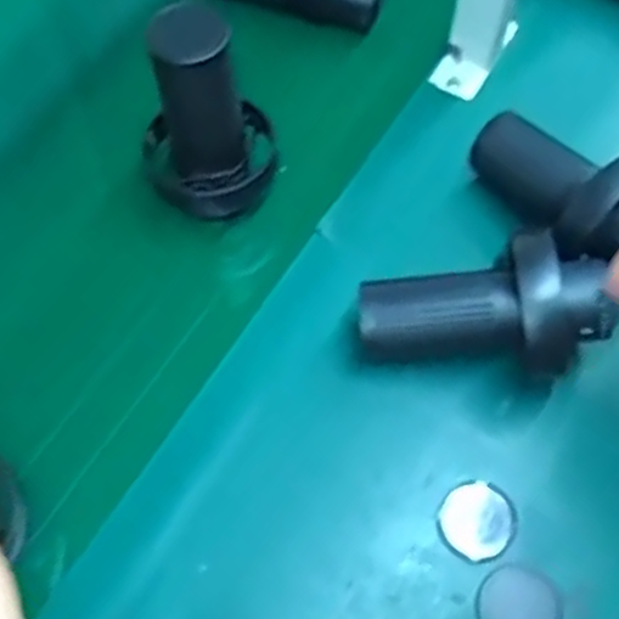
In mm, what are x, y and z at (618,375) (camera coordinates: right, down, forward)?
(219, 47, 608)

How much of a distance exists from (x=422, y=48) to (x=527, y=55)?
0.534ft

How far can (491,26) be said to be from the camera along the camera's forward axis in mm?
681

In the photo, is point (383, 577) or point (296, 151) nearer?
point (383, 577)

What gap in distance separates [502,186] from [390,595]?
30.8 cm

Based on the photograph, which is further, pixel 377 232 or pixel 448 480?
pixel 377 232

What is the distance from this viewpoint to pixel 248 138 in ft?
2.146

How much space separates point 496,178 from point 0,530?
0.424 metres

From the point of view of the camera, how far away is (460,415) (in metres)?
0.594

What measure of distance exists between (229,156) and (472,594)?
337 millimetres

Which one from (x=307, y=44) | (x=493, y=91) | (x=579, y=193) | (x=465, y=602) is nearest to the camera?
(x=465, y=602)

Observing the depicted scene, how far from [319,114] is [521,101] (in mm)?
271

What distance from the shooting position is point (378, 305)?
1.892 ft

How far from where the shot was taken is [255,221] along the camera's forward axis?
956 millimetres

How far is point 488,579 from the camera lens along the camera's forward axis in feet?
1.783

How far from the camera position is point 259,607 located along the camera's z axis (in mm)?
539

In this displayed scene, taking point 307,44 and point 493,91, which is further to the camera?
point 307,44

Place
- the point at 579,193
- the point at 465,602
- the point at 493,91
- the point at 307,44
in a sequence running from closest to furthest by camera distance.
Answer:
the point at 465,602 → the point at 579,193 → the point at 493,91 → the point at 307,44

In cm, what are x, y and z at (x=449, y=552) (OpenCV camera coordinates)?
(9.0, 15.6, 55.2)

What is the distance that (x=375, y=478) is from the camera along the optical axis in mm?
578

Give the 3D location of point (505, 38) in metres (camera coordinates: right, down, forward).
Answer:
(0.172, -0.238, 0.753)

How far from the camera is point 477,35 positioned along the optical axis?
2.283 feet
